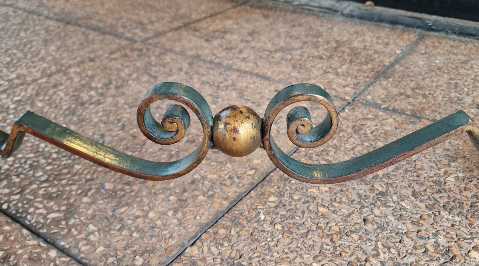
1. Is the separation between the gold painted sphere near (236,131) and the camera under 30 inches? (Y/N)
Y
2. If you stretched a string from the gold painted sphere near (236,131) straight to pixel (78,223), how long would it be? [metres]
Estimated: 0.238 metres.
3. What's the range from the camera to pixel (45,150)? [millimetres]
Estimated at 799 millimetres.
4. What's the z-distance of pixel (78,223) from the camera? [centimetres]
The depth is 68.2 centimetres.
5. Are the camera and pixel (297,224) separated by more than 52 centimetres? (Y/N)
Y
